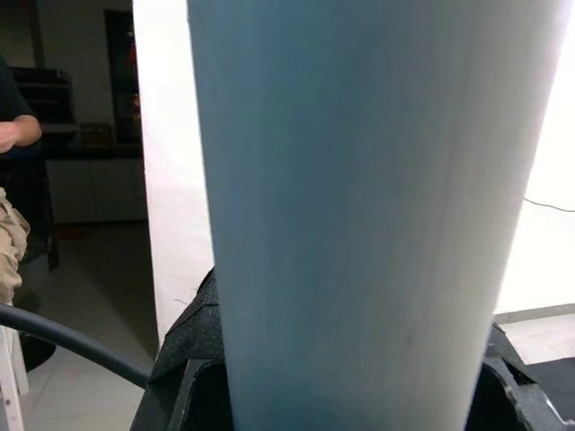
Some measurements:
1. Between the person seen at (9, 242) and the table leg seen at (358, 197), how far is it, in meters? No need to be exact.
about 1.07 meters
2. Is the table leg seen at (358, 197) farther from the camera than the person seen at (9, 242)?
no
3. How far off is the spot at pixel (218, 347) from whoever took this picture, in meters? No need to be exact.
about 0.06 meters
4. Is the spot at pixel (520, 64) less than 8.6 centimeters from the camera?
yes
